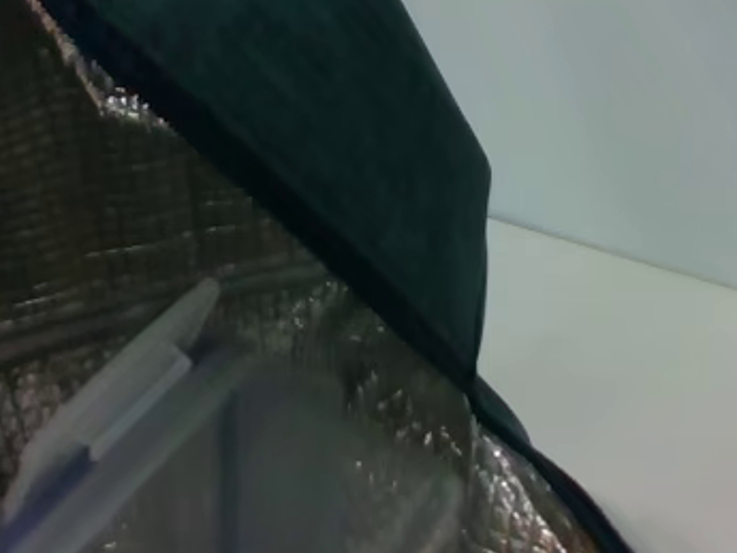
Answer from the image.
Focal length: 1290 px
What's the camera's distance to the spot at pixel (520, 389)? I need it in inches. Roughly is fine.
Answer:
It's 20 inches away.
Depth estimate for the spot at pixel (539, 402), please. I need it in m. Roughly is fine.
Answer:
Its depth is about 0.50 metres.
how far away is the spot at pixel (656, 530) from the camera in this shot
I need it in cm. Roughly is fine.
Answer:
41 centimetres from the camera.
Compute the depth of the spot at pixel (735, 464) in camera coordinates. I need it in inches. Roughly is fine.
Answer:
17 inches from the camera.
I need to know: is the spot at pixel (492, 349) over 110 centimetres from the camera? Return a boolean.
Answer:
false
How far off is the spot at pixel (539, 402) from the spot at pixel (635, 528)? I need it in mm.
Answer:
Straight line: 92 millimetres.
